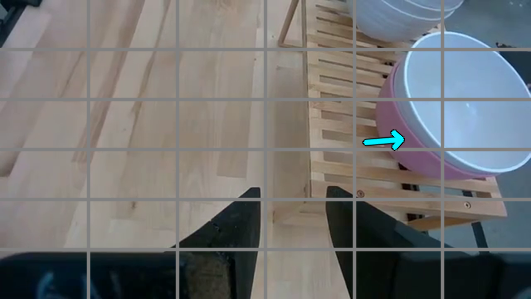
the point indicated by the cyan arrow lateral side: right
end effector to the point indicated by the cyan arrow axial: 15 cm
